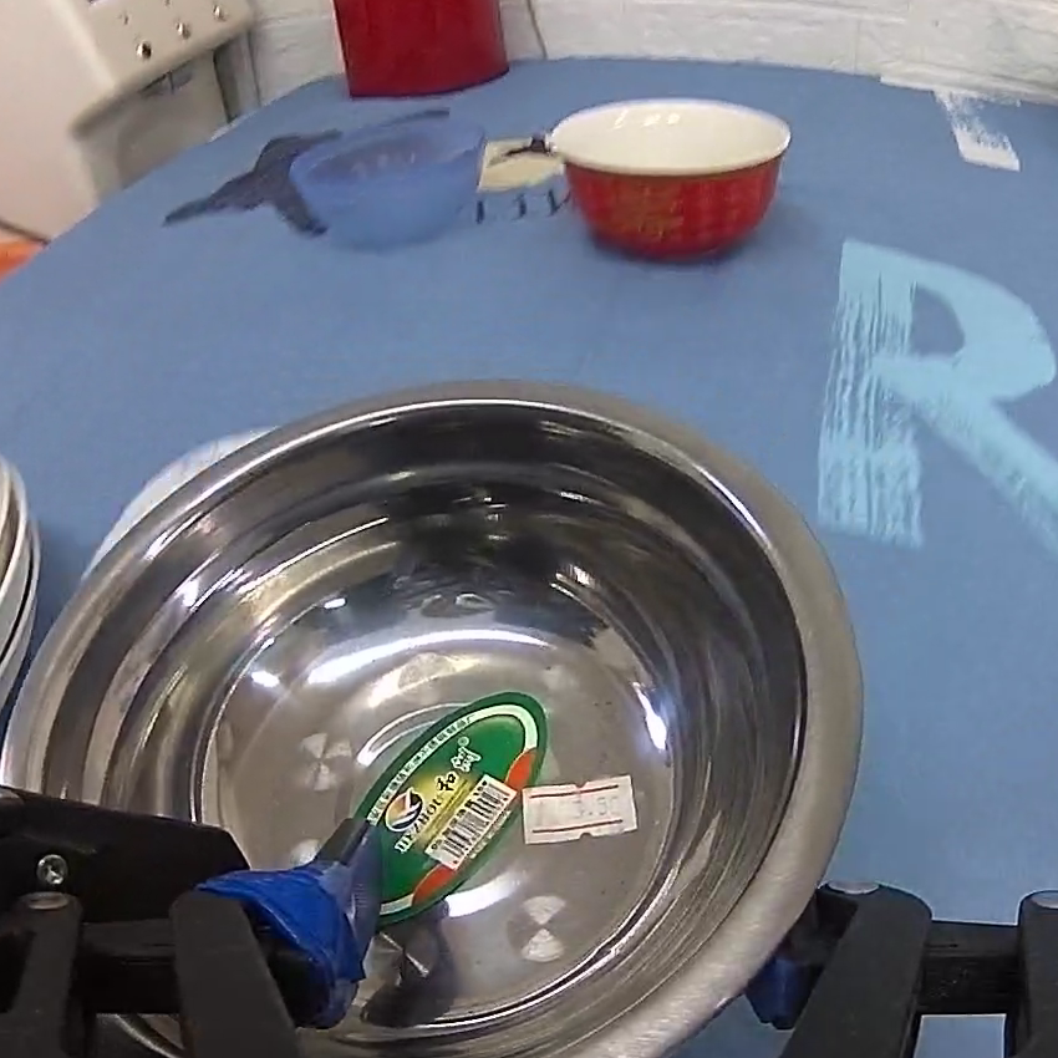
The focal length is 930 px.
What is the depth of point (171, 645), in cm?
16.5
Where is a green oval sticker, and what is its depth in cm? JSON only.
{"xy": [454, 799], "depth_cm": 16.3}
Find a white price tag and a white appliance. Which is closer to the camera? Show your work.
White price tag: pixel (579, 809), depth ≈ 15.8 cm
White appliance: pixel (50, 14), depth ≈ 54.9 cm
Depths: 15.8 < 54.9
Closer to the camera: white price tag
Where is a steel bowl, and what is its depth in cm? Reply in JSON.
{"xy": [423, 748], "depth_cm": 17.0}
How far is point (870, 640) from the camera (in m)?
0.245
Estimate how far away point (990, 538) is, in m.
0.267
